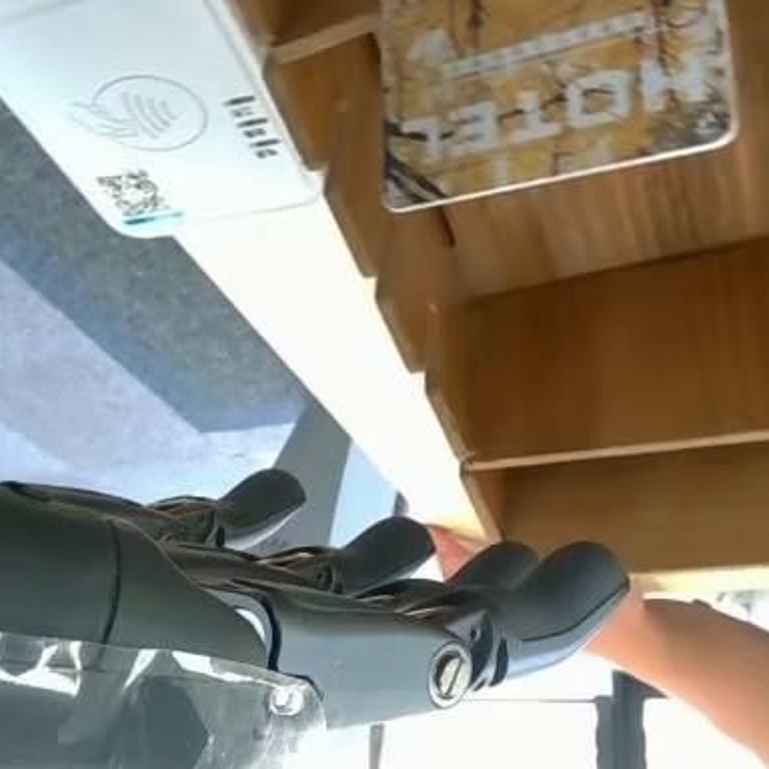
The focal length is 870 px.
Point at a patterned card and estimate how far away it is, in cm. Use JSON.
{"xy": [555, 41], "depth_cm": 13.0}
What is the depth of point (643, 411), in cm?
20.0
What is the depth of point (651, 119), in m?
0.121
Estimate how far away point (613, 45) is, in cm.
12.6
